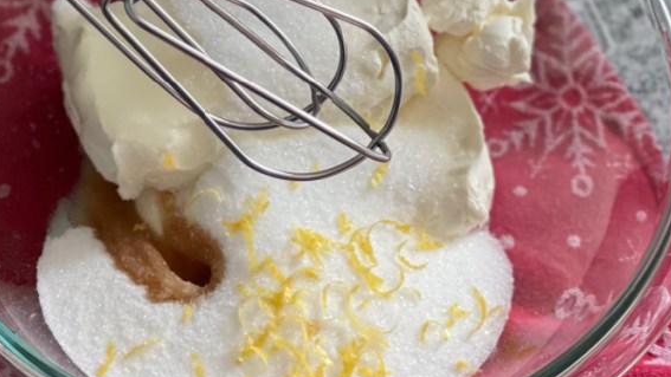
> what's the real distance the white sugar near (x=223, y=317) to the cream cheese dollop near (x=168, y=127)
Approx. 5.5 cm
